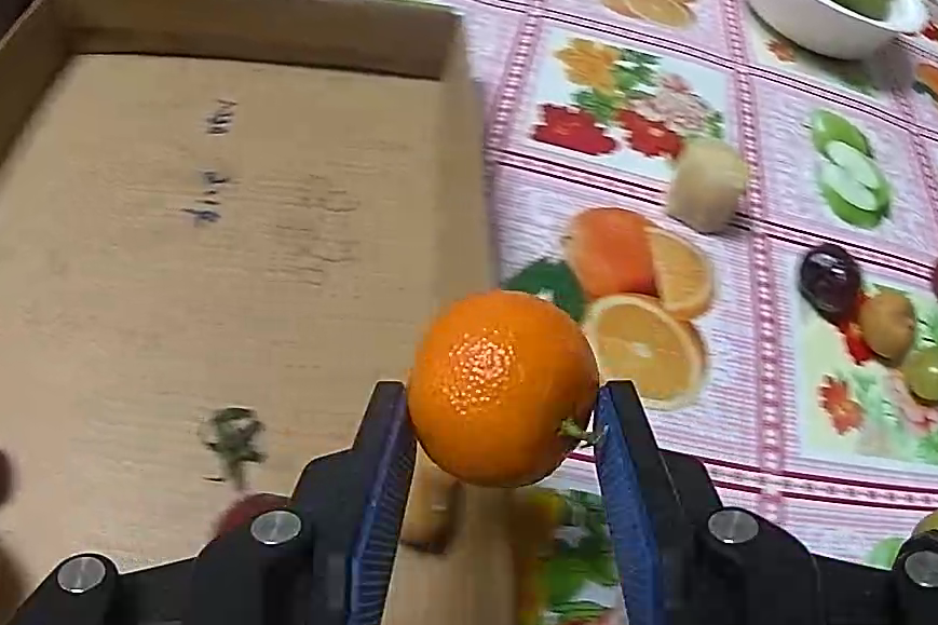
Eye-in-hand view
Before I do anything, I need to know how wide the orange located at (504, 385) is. about 3.2 cm
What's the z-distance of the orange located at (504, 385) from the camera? about 10.5 cm
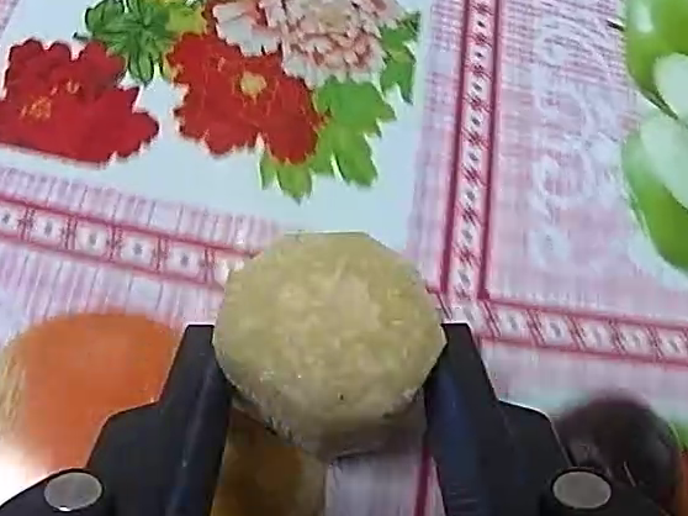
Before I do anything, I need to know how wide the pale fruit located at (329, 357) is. about 3.2 cm
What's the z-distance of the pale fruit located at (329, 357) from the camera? about 10.1 cm
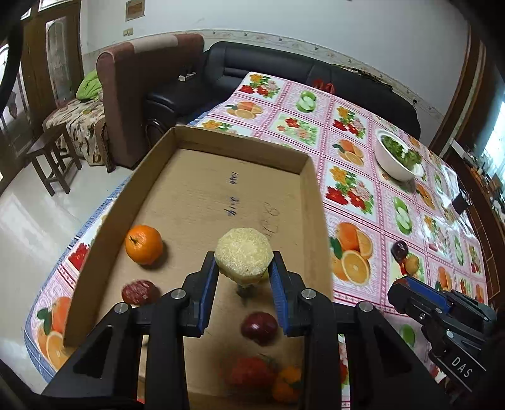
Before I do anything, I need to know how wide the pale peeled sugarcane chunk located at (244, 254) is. about 3.3 cm
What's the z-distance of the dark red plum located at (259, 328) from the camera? about 12.6 cm
